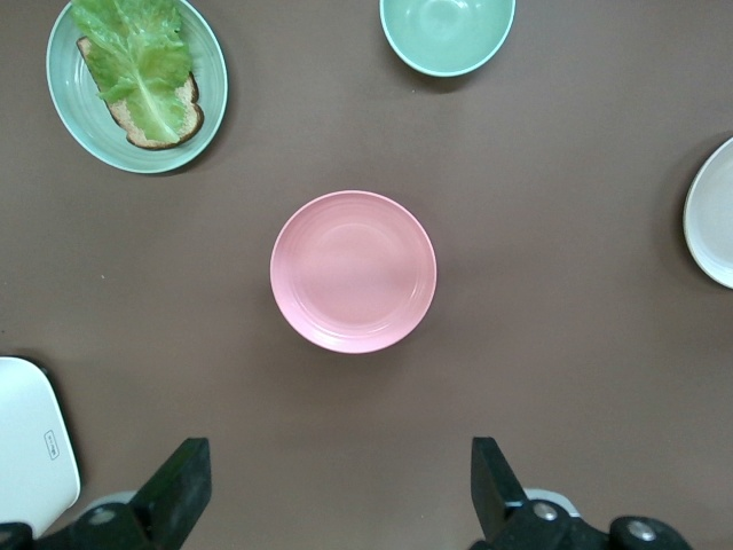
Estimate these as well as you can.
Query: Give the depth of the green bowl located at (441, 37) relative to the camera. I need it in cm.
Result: ~48.7 cm
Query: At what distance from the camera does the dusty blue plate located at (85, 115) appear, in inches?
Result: ~20.1 in
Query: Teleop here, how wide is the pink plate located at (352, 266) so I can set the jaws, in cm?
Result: ~19.8 cm
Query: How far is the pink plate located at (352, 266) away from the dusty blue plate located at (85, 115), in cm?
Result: ~35.6 cm
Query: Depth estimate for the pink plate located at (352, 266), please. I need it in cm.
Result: ~55.1 cm
